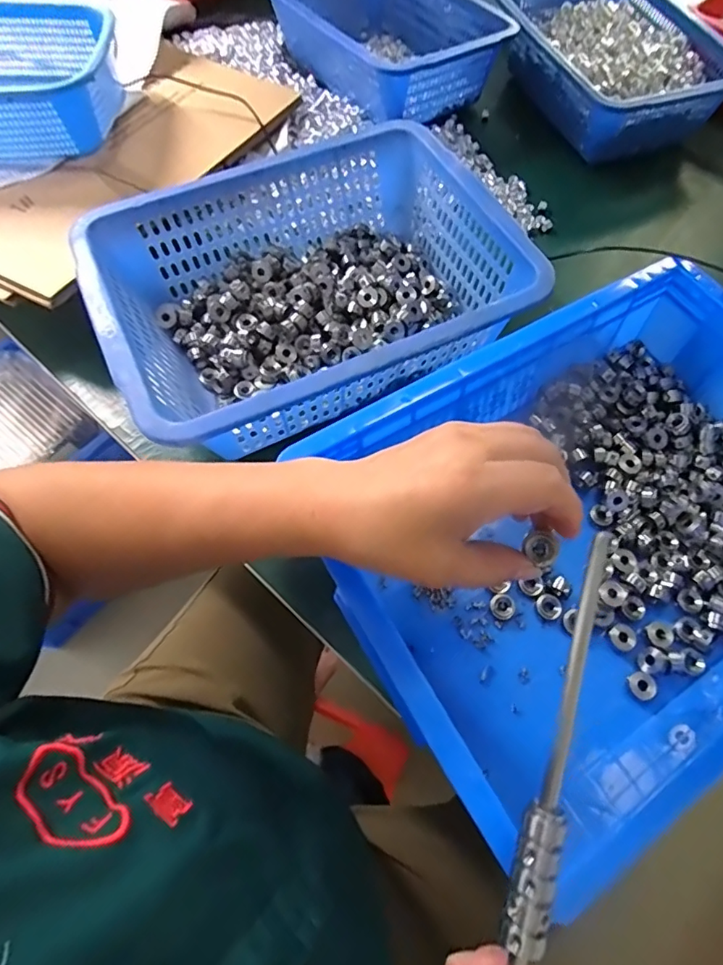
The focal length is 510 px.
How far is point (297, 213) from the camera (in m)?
0.42
